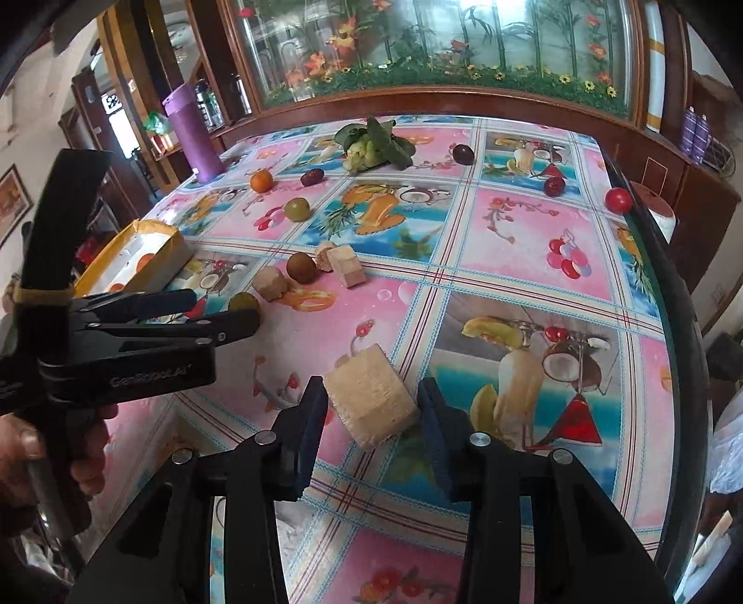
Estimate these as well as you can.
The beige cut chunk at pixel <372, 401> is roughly 2.8 cm across.
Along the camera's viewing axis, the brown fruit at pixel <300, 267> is 19.8 cm out.
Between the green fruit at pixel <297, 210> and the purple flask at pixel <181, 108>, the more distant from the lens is the purple flask.
